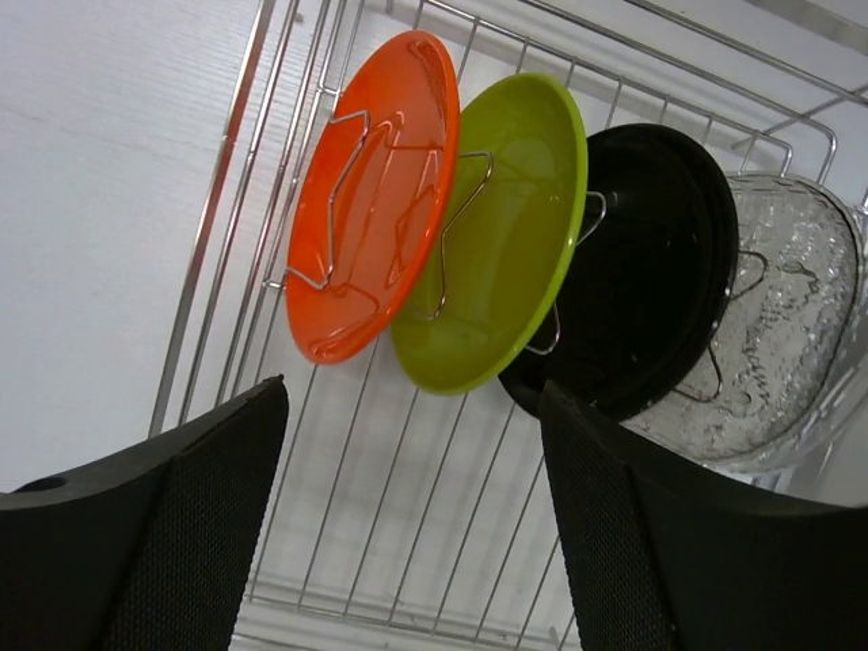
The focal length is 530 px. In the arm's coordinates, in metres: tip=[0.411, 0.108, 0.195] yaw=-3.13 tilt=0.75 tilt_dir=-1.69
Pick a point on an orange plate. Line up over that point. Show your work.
Orange plate: at (373, 204)
Where the gripper would land: (391, 327)
Gap right in the picture ~ -0.009 m
Gap up in the picture ~ 0.059 m
Picture right, in the arm's axes = (cos(yaw), sin(yaw)) = (cos(-3.13), sin(-3.13)) = (-1.000, -0.012)
Picture up, in the arm's axes = (-sin(yaw), cos(yaw)) = (0.012, -1.000)
Move = gap right * picture right + gap up * picture up = -0.009 * (-1.000, -0.012) + 0.059 * (0.012, -1.000) = (0.010, -0.059) m
New position = tip + move = (0.411, 0.108) + (0.010, -0.059) = (0.421, 0.049) m
Distance to move = sqrt(0.010**2 + (-0.059)**2) = 0.060 m
Lined up before the move (within 0.02 m)? 0.060 >= 0.02, so no
